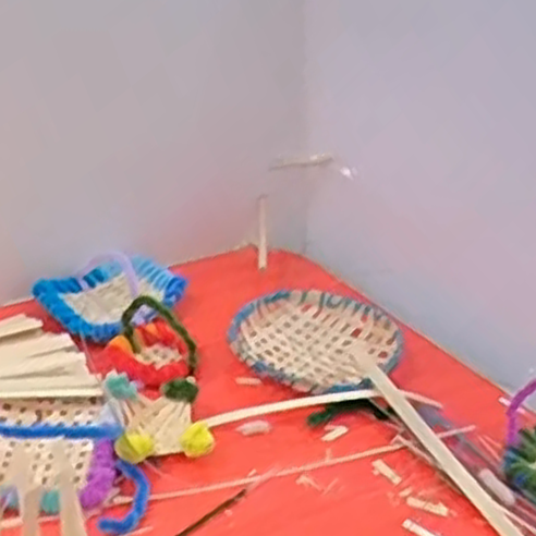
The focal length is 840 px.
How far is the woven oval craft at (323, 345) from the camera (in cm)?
56.8
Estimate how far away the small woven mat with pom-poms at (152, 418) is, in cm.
48.4
